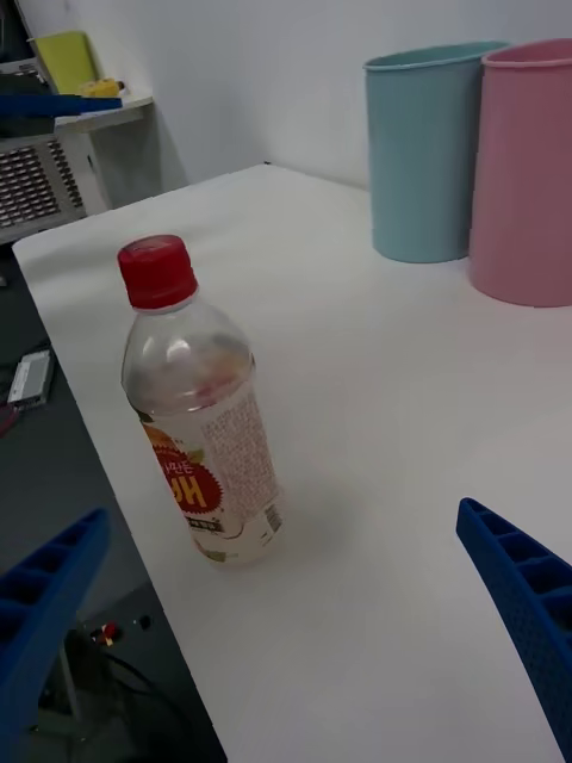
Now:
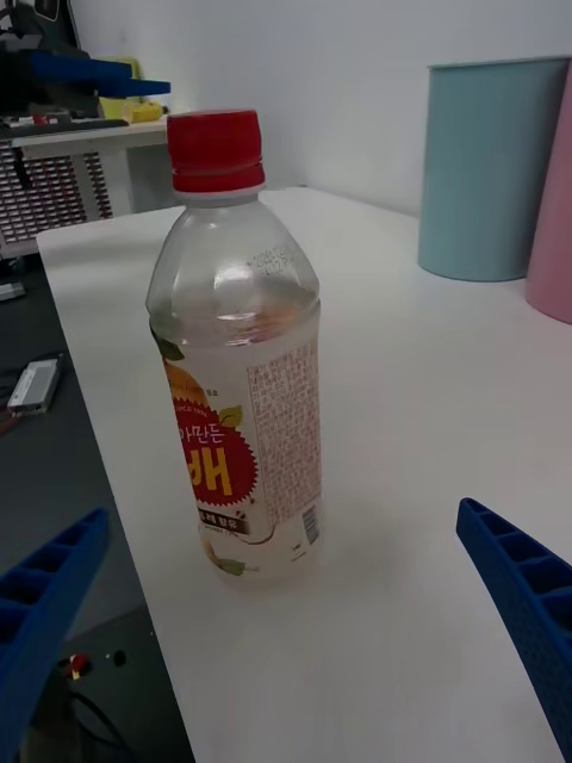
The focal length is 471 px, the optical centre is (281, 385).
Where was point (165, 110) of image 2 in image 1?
[121, 85]
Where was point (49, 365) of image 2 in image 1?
[42, 356]
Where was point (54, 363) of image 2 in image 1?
[47, 353]
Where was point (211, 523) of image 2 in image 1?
[195, 526]
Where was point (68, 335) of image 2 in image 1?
[60, 355]
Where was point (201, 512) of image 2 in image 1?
[187, 518]
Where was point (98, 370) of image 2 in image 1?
[91, 388]
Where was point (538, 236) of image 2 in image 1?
[473, 223]
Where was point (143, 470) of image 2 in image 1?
[141, 479]
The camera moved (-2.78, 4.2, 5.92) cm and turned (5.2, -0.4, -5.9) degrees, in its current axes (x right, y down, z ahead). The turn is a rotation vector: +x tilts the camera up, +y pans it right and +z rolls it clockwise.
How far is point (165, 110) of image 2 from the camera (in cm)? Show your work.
Match in image 1: (121, 85)
Lens distortion: small
Without the rotation = (121, 85) rotated by (-5.2, 0.4, 5.9) degrees = (161, 129)
Disparity in y = 129 - 110 = 19 px
Pixels from centre = 129 - 385 = -256 px
Depth = (focal length · move down - pixels from centre · move ahead) / disparity = (471 · 4.2 - (-256) · 5.92) / 19 = (1978.2 - (-1515.52)) / 19 = 3493.72 / 19 = 183.9 cm
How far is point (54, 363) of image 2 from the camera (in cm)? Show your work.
Match in image 1: (47, 353)
Lens distortion: small
Without the rotation = (47, 353) rotated by (-5.2, 0.4, 5.9) degrees = (54, 372)
Disparity in y = 372 - 363 = 9 px, too small to triangulate
Estimated depth ≈ 230.0 cm
